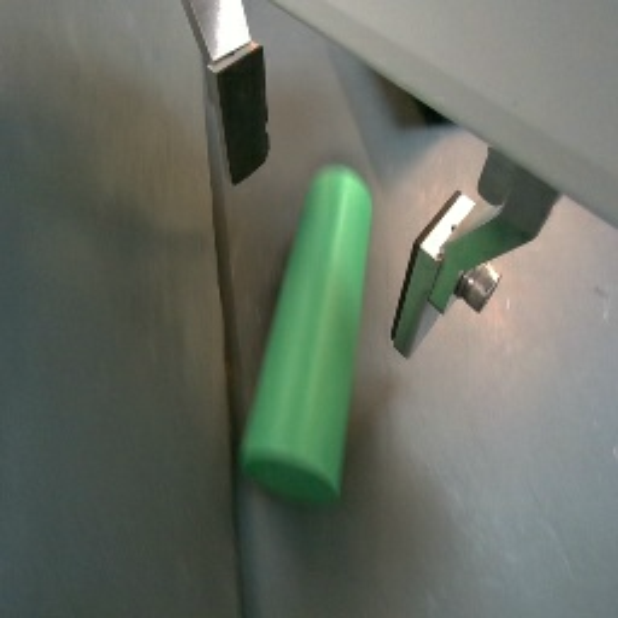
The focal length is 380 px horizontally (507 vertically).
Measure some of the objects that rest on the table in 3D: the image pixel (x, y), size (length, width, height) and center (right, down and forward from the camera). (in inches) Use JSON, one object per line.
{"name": "green cylinder", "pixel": [293, 445], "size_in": [3.9, 1.2, 1.2], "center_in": [0.2, 0.2, 5.9]}

